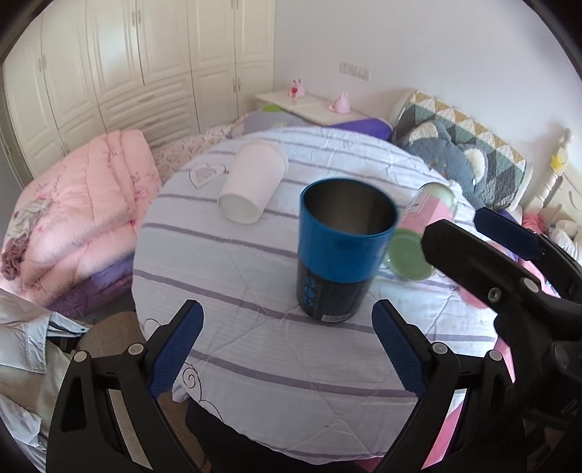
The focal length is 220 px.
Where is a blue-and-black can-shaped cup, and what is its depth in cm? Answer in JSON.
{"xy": [348, 219], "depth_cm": 17.1}
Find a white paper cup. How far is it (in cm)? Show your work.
Location: (259, 166)
Edge pixels: (229, 169), (273, 193)
Size in the image = √((273 - 229)² + (193 - 169)²) = 50 px
True size ≈ 6.1 cm
Distance = focal length × true size / size in the image = 220 × 6.1 / 50 = 26.8 cm
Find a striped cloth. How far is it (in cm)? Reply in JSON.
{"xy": [318, 393], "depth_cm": 15.0}
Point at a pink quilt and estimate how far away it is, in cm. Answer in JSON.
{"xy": [102, 189], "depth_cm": 60.1}
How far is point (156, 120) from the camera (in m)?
1.428
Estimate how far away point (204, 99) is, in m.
1.566
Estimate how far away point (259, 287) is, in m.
0.215
